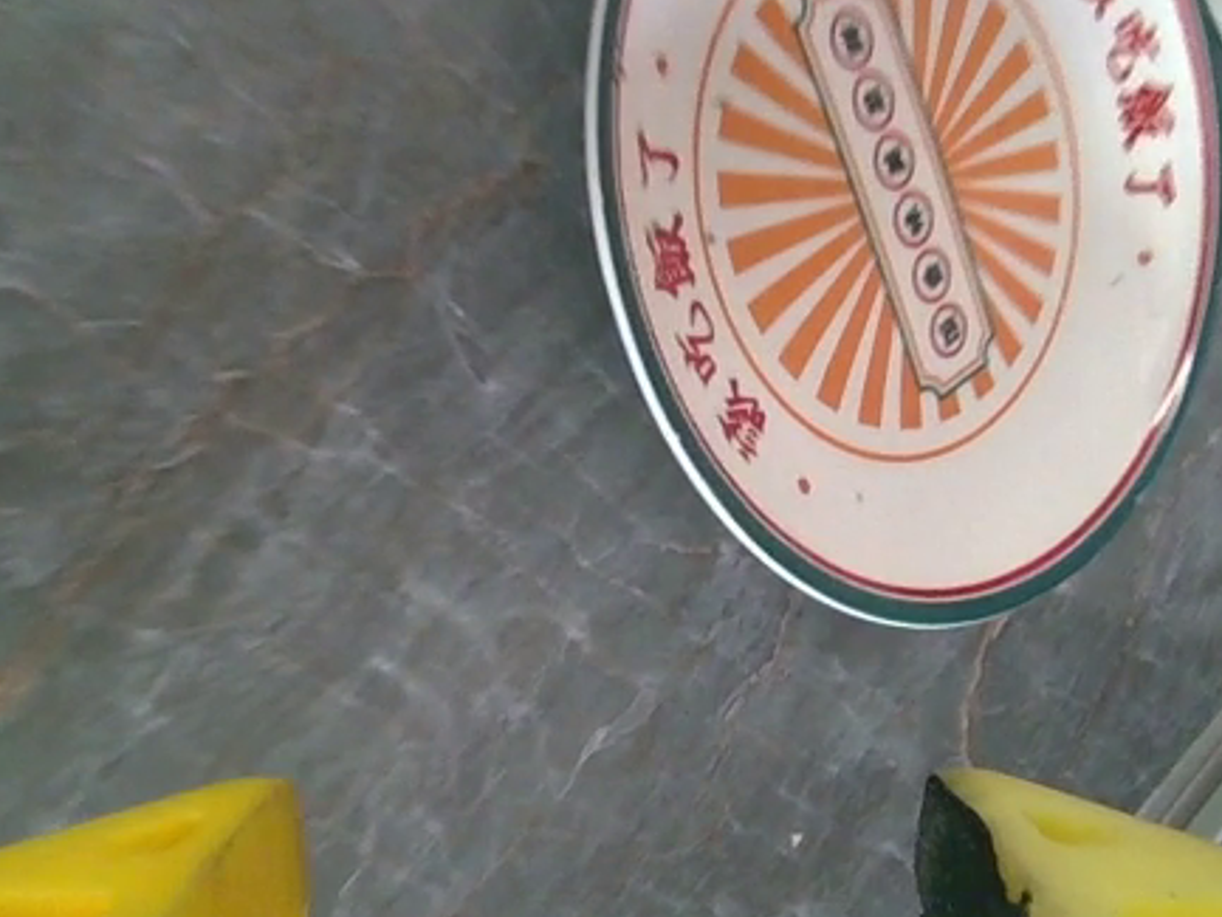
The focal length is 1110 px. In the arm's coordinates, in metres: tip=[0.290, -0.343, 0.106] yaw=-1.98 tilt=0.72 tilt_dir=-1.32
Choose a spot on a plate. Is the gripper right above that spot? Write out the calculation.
Plate: pixel (901, 122)
Where the gripper would land: (279, 640)
Offset right in the image ≈ 0.126 m
Offset up in the image ≈ 0.091 m
Image right, in the arm's axes = (cos(yaw), sin(yaw)) = (cos(-1.98), sin(-1.98)) = (-0.398, -0.917)
Image up, in the arm's axes = (-sin(yaw), cos(yaw)) = (0.917, -0.398)
Move = offset right · image right + offset up · image up = 0.126 · (-0.398, -0.917) + 0.091 · (0.917, -0.398) = (0.033, -0.152) m
Target = tip + move = (0.290, -0.343) + (0.033, -0.152) = (0.323, -0.495) m
Length of the move = √(0.033² + (-0.152)²) = 0.156 m
Lined up (within 0.02 m)? 0.156 ≥ 0.02, so no
